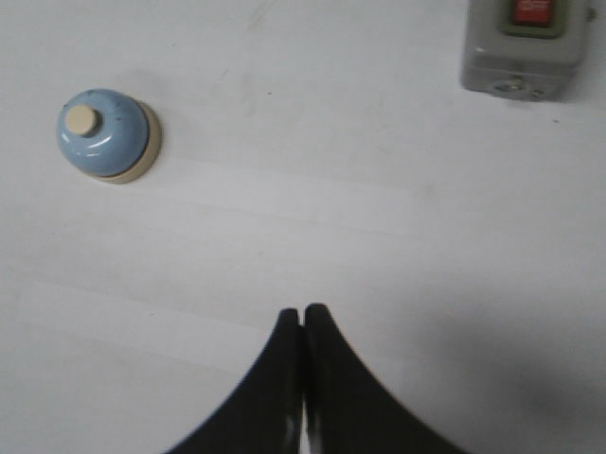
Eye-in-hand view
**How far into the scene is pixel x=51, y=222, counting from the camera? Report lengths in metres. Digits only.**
0.309

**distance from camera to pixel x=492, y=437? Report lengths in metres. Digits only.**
0.255

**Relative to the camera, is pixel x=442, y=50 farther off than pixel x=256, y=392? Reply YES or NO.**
YES

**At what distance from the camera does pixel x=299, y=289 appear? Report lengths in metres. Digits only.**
0.281

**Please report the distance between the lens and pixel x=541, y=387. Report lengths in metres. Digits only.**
0.256

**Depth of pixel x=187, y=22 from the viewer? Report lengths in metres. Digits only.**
0.321

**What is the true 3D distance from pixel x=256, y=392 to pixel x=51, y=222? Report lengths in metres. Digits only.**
0.282

